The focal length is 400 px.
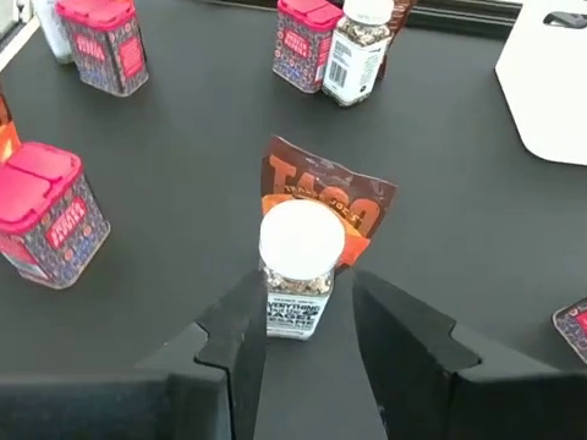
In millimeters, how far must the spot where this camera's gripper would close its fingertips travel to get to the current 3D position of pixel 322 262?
96

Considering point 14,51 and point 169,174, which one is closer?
point 169,174

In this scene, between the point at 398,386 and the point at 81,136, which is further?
the point at 81,136

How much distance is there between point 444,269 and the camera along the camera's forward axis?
1.102 ft

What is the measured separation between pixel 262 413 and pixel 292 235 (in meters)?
0.127

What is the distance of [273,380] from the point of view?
0.266 m

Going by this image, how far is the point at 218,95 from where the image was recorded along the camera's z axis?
432 millimetres

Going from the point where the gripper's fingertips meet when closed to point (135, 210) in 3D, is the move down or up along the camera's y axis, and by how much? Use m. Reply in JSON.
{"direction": "up", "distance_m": 0.027}

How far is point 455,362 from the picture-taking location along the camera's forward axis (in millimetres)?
62

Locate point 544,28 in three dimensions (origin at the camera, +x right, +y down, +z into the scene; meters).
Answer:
(0.298, -0.228, 0.484)

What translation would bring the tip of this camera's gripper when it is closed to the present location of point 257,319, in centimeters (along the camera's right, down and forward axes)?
(-1.3, 0.4, -2.0)

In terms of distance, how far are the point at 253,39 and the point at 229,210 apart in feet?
0.906

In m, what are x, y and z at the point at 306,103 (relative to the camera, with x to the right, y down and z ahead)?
(0.014, -0.130, 0.442)

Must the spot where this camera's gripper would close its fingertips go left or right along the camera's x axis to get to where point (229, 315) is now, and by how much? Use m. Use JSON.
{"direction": "left", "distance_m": 0.017}

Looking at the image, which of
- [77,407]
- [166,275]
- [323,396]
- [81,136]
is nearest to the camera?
[77,407]

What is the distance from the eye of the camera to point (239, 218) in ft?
1.118

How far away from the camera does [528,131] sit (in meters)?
0.445

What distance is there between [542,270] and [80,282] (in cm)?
37.7

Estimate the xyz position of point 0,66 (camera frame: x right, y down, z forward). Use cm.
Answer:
(-32.7, -17.1, 42.1)

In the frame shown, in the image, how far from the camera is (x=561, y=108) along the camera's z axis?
41.9cm

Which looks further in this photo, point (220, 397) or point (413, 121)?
point (413, 121)

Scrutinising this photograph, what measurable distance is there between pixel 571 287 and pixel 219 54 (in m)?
0.436

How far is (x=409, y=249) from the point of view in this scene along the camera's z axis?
343 millimetres

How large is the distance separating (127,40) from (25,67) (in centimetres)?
14.3

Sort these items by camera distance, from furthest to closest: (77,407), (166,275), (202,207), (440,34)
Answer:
(440,34)
(202,207)
(166,275)
(77,407)

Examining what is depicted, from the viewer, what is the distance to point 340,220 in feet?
0.786

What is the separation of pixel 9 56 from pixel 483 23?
2.009 ft
